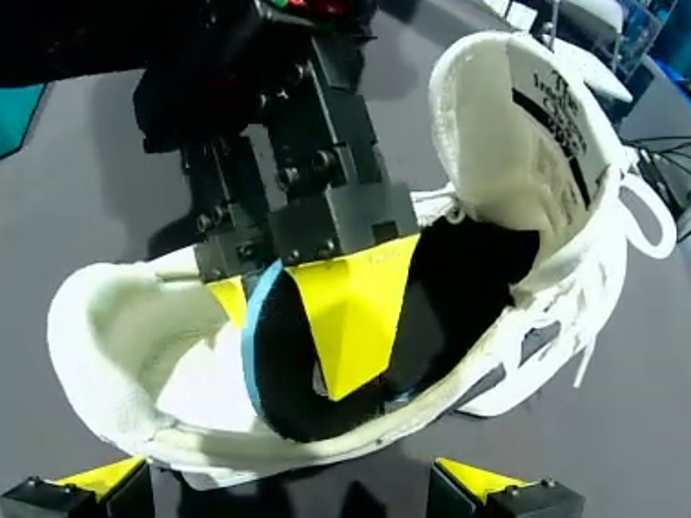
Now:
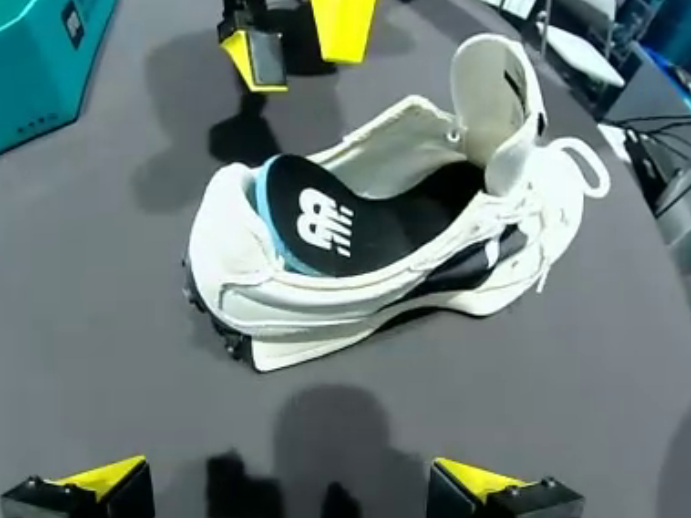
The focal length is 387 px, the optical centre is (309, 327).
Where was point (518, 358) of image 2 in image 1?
[529, 464]
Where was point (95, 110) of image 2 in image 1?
[40, 137]
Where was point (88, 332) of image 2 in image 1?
[13, 417]
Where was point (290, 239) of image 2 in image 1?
moved
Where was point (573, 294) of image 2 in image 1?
[599, 372]
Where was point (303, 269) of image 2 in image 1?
moved
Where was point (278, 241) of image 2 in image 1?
moved
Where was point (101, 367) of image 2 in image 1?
[26, 460]
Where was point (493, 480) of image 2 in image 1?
on the gripper
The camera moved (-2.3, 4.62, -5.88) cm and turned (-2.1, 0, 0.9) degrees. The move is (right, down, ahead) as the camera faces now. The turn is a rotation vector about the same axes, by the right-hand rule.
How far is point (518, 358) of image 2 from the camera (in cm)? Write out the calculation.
In image 1: (529, 464)
Lens distortion: too large to triangulate
Depth ≈ 24.3 cm
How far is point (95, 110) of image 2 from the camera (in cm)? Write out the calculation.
In image 1: (40, 137)
Lens distortion: too large to triangulate
Depth ≈ 30.4 cm
